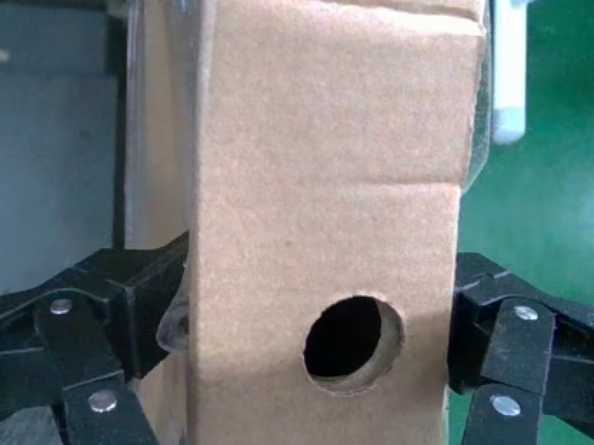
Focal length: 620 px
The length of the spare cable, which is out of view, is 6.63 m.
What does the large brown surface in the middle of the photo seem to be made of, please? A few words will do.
Brown cardboard
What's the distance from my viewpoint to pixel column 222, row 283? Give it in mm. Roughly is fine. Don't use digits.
one hundred ten millimetres
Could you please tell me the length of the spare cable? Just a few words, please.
6.63 m
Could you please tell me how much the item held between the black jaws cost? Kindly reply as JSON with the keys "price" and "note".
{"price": null, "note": "Sorry, the price can't be told from this photo."}
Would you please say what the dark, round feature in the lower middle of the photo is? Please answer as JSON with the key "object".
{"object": "round hole"}
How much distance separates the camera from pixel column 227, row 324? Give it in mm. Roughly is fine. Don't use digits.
one hundred twelve millimetres
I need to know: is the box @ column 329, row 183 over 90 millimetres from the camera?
yes
